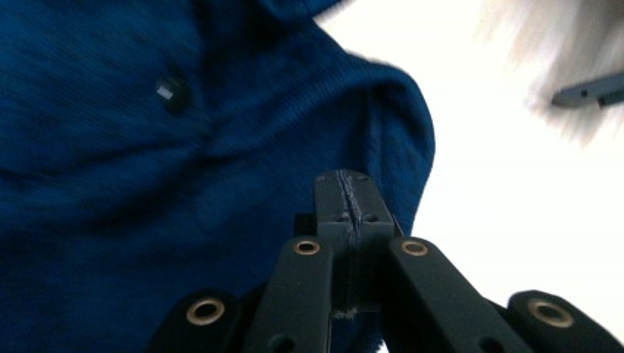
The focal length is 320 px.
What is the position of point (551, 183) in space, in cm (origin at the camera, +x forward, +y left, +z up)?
(17.4, -13.3, -0.4)

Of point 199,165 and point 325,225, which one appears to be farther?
point 199,165

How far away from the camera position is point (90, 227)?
0.109 meters

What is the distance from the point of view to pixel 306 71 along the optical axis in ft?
0.478

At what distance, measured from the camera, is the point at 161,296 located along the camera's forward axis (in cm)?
11.4

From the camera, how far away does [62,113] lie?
112mm

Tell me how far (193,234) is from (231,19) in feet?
0.316

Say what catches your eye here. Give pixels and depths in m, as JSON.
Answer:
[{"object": "blue cloth", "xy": [149, 147], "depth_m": 0.120}]

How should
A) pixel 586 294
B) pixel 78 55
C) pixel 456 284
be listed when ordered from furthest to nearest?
pixel 586 294 > pixel 78 55 > pixel 456 284

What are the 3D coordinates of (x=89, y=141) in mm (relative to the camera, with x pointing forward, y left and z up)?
(114, 80, 12)

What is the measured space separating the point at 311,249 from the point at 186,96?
92 millimetres

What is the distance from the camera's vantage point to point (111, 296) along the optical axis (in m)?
0.107

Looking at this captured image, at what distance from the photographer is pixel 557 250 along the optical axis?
0.167 metres

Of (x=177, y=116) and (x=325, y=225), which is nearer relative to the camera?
(x=325, y=225)

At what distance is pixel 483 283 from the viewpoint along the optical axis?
0.156 meters

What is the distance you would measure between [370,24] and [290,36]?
0.049 meters

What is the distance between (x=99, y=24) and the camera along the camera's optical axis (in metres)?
0.125

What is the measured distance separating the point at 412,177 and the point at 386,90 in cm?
4.3
